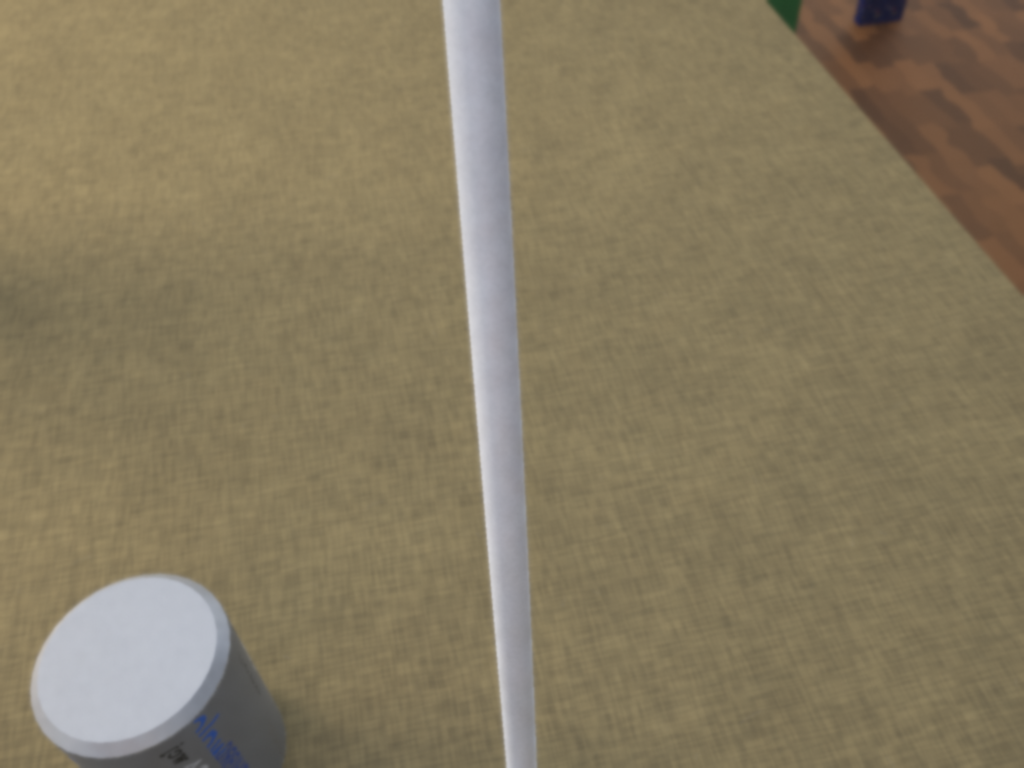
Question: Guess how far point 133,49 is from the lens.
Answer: 881 mm

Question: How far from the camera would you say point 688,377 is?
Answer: 577 mm

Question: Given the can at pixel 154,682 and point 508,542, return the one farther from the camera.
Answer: The can at pixel 154,682

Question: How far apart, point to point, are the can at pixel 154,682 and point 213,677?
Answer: 21 mm

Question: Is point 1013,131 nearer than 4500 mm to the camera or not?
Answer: Yes

